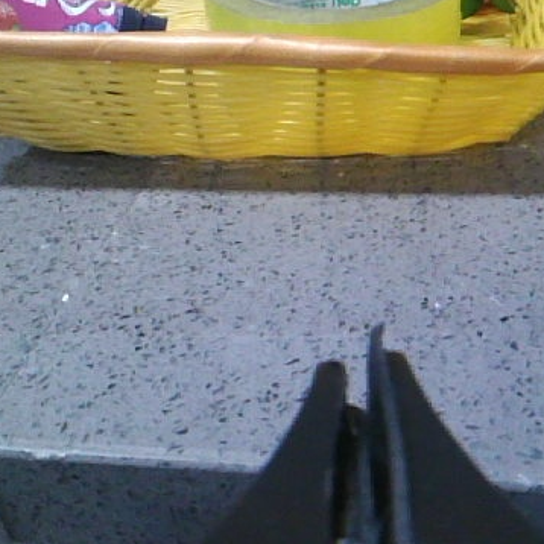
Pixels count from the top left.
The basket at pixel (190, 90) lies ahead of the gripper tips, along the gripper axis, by 164 mm.
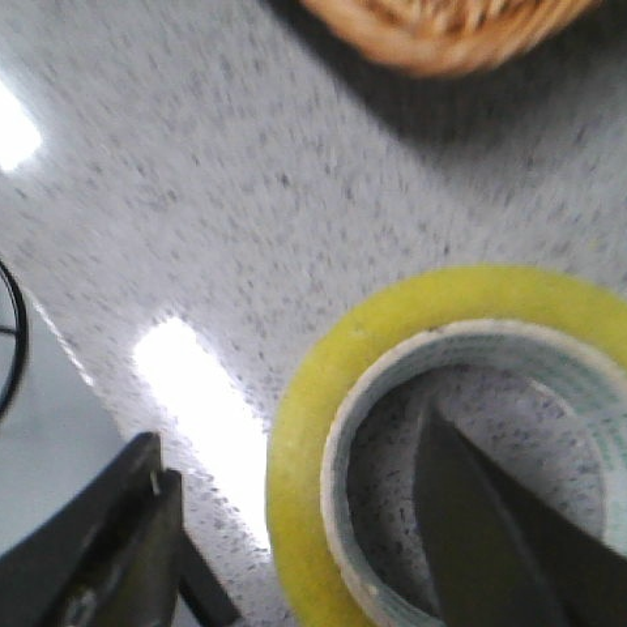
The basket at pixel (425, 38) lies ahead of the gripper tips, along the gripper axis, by 79 mm.
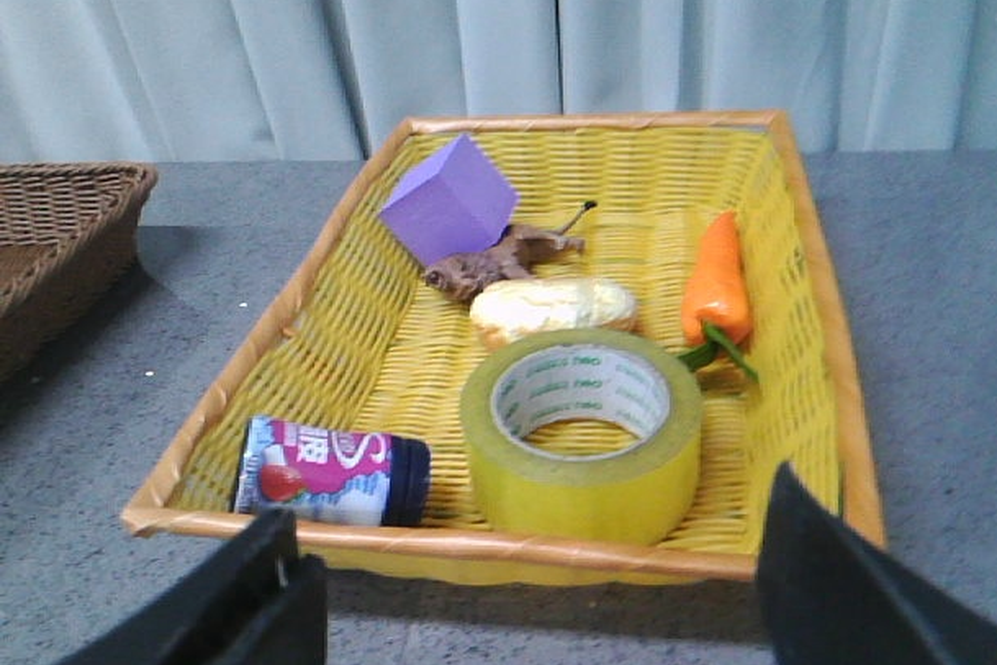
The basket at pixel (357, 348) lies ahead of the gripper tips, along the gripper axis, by 346 mm.
